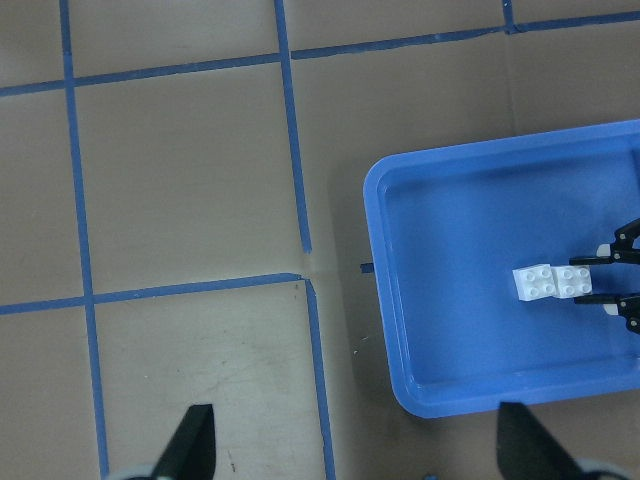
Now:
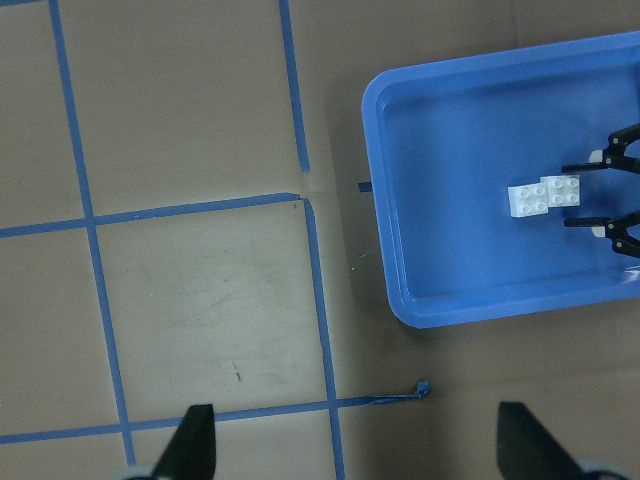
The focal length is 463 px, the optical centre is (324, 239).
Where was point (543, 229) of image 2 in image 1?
[553, 313]
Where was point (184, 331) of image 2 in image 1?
[178, 417]
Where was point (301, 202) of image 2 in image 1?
[302, 282]
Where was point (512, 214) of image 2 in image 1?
[520, 297]
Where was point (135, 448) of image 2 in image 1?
out of view
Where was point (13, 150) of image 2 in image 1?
[19, 228]
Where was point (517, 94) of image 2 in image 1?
[518, 178]
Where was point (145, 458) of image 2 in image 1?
out of view
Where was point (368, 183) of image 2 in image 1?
[370, 264]
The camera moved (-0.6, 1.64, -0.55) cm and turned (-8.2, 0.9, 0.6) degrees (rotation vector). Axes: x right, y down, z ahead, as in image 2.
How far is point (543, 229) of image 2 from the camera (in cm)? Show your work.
Same point in image 1: (553, 313)
Lens distortion: small
With the camera's turn undone = (553, 313) rotated by (8.2, -0.9, -0.6) degrees = (542, 244)
Shift in y = 244 - 229 = 15 px
Pixels from centre = 244 - 239 = 5 px
Depth = (focal length * move down - pixels from centre * move ahead) / shift = (463 * 1.64 - 5 * (-0.55)) / 15 = (759.32 - (-2.75)) / 15 = 762.07 / 15 = 50.8 cm
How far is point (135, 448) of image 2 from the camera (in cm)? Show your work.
Same point in image 1: out of view, so can't triangulate
Estimated depth ≈ 53.7 cm
